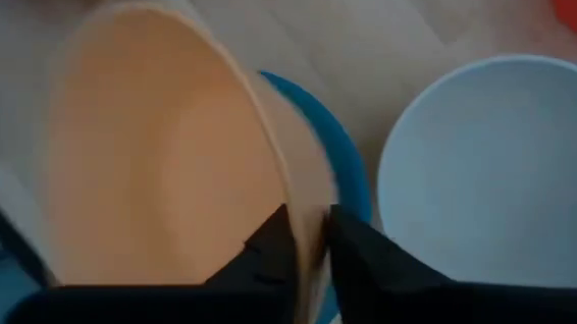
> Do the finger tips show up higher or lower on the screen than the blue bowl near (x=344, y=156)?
Lower.
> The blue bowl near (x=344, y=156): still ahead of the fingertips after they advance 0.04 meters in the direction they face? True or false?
True.
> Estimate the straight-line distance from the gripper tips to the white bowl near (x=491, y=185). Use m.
0.218 meters.
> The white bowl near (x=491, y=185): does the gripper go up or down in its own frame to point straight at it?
Down.
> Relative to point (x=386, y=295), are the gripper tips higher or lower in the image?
Higher.
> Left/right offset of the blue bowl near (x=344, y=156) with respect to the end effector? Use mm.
26 millimeters to the right.
